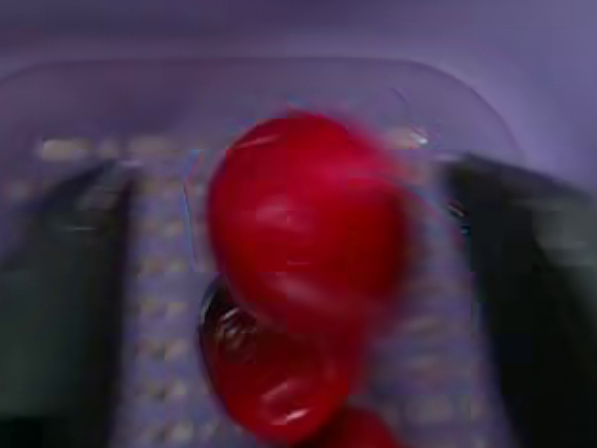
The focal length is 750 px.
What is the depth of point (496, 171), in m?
0.090
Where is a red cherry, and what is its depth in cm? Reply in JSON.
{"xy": [309, 219], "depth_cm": 9.0}
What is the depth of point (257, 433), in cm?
11.8
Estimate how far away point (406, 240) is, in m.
0.096
